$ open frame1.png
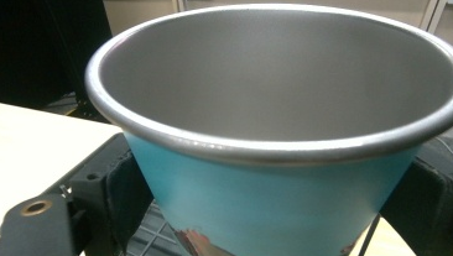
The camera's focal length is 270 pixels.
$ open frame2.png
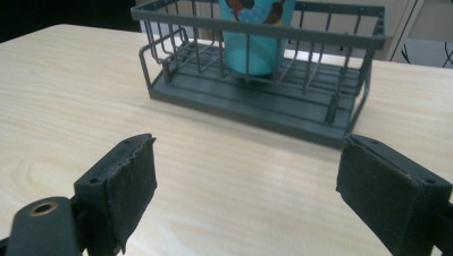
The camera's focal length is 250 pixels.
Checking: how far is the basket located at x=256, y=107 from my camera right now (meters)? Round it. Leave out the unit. 0.3
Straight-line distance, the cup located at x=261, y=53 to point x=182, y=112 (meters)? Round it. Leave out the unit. 0.1
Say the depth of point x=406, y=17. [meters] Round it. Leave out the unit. 1.3
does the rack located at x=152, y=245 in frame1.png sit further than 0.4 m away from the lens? No.
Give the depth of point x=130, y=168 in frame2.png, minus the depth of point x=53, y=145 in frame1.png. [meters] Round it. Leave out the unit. -0.3
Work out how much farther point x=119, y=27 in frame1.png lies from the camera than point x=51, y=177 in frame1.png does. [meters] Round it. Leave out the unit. 1.4
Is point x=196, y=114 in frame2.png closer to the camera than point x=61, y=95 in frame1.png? Yes.
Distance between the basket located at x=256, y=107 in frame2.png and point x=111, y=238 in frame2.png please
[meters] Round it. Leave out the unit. 0.2
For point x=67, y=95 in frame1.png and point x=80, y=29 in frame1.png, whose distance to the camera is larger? point x=67, y=95 in frame1.png
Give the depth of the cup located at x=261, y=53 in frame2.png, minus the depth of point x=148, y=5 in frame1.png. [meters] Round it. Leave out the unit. -1.2
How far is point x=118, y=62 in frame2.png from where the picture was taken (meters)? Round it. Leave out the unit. 0.4
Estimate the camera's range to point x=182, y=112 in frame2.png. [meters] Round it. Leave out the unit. 0.3
